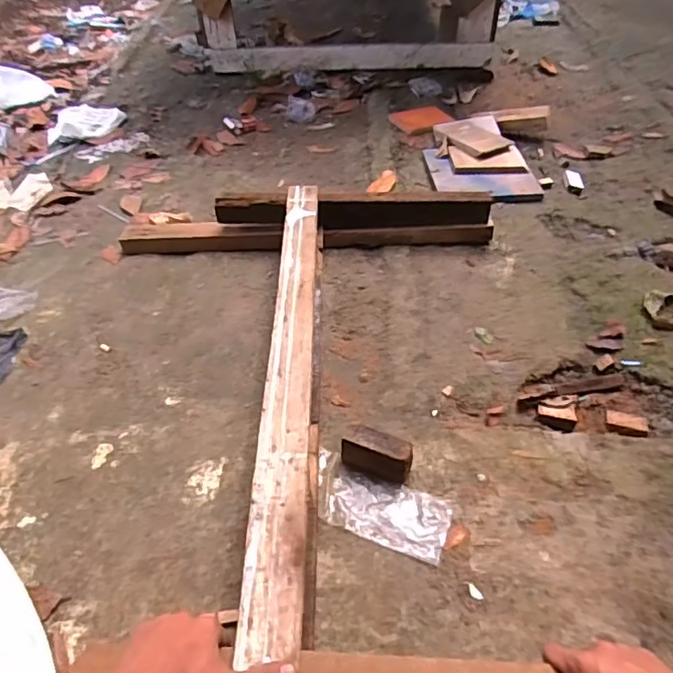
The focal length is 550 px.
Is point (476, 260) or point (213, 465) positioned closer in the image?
point (213, 465)

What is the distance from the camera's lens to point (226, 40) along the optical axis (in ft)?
6.00

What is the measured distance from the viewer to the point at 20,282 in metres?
1.17

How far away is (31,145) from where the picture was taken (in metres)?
1.59

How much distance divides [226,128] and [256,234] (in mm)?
592

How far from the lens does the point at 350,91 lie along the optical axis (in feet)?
5.85

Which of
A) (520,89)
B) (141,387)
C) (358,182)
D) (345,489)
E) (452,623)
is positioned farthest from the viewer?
(520,89)

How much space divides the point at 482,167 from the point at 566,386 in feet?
2.07

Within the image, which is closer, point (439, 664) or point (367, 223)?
point (439, 664)

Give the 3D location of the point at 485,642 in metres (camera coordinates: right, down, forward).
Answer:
(0.174, 0.357, 0.645)

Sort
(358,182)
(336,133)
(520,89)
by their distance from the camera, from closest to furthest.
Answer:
(358,182)
(336,133)
(520,89)

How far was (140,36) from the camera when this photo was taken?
7.485ft

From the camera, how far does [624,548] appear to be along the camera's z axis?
0.71 m

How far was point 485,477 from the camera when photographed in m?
0.79

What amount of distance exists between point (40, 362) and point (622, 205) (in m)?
1.27

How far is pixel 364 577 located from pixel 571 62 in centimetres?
191.2

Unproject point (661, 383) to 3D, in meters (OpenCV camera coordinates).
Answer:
(0.550, 0.079, 0.935)

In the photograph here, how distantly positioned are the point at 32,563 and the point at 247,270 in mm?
643

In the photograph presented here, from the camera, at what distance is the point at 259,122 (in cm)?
166.5

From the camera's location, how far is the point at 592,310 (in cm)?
103.5

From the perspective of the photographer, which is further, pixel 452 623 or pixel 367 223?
pixel 367 223

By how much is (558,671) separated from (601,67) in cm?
193.5

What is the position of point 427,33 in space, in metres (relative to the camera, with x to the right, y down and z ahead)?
(0.391, -1.303, 2.376)
